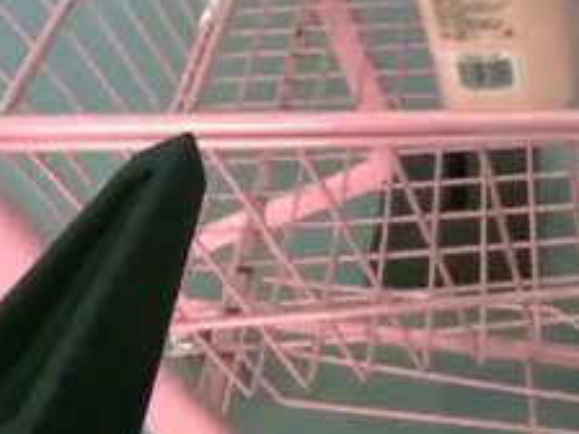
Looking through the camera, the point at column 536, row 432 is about 0.85 m away.
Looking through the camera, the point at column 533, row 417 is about 0.87 m away.
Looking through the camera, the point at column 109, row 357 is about 0.10 m away.
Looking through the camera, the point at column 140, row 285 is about 0.11 m away.
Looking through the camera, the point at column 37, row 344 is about 0.10 m away.
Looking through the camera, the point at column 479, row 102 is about 0.43 m away.
